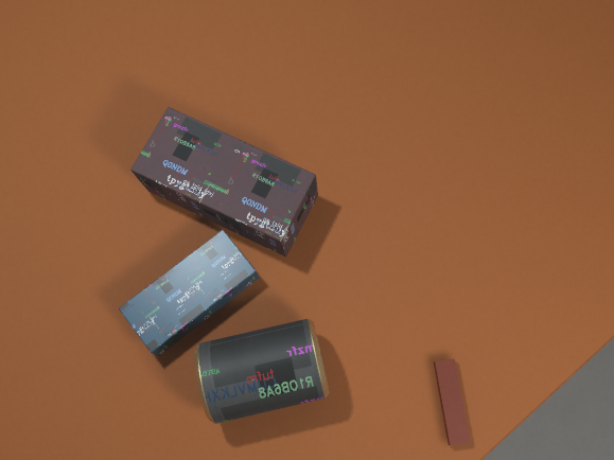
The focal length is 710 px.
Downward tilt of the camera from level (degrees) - 75 degrees
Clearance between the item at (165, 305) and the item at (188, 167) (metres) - 0.007 m
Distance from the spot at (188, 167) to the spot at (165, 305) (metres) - 0.132 m
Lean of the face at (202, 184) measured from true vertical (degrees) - 90 degrees
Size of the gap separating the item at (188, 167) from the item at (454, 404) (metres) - 0.179 m
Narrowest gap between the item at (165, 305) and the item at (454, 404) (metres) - 0.190 m
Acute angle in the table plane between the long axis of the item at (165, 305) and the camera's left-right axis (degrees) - 38 degrees
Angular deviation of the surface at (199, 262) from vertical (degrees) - 90 degrees
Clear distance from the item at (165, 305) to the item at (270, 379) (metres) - 0.023 m
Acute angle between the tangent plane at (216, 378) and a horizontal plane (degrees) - 3 degrees
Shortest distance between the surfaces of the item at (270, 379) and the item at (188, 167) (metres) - 0.071 m
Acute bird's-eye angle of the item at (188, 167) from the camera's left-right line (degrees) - 27 degrees
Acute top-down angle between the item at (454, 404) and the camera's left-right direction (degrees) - 82 degrees
